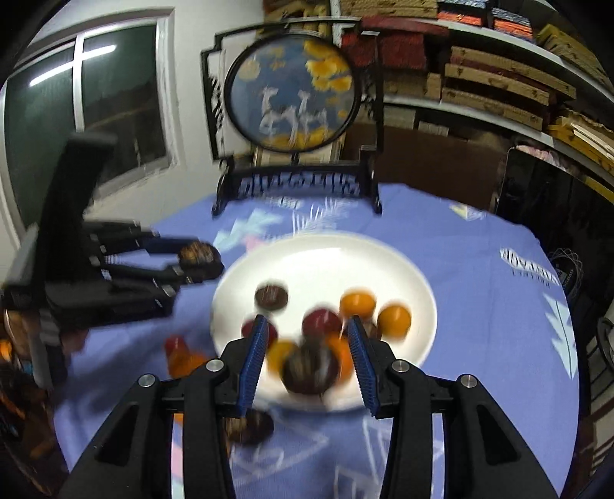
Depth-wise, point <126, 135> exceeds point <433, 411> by 0.848 metres.
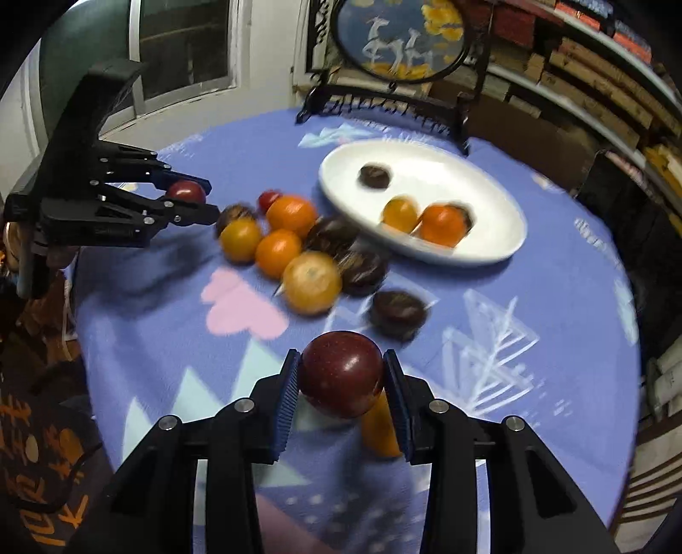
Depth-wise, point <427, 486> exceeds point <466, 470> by 0.075 metres.
